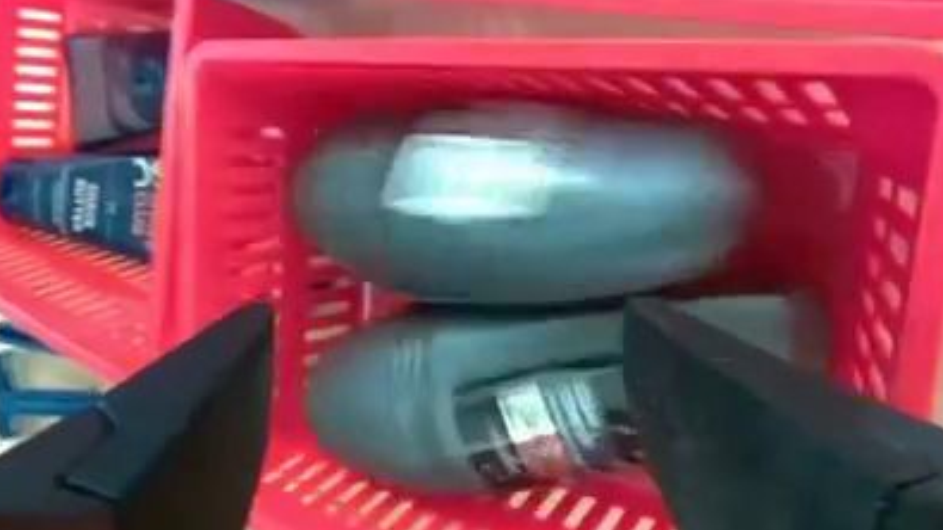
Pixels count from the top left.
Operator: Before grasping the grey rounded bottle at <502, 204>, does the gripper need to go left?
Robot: nope
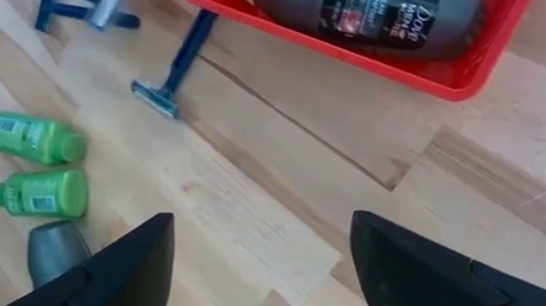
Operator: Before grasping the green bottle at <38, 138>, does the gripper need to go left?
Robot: yep
